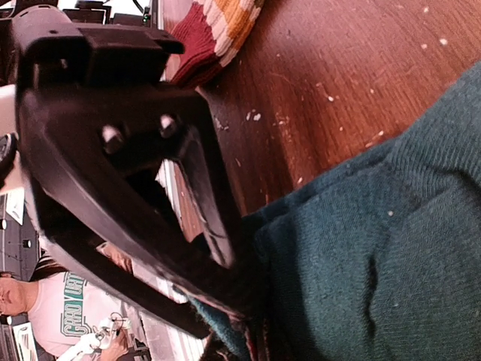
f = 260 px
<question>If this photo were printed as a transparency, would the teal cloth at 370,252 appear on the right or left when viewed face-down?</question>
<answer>Left</answer>
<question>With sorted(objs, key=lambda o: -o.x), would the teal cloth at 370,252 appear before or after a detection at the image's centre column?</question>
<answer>Before</answer>
